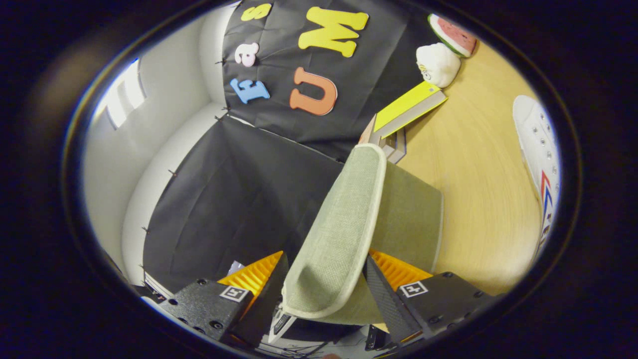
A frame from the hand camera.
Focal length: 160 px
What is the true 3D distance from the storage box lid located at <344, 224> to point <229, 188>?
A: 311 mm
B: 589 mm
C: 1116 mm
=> C
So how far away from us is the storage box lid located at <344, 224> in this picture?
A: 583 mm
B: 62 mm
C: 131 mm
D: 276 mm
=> C
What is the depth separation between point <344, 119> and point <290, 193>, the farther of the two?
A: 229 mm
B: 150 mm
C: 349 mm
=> B
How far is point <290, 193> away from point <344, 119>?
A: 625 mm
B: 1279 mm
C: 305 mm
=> A
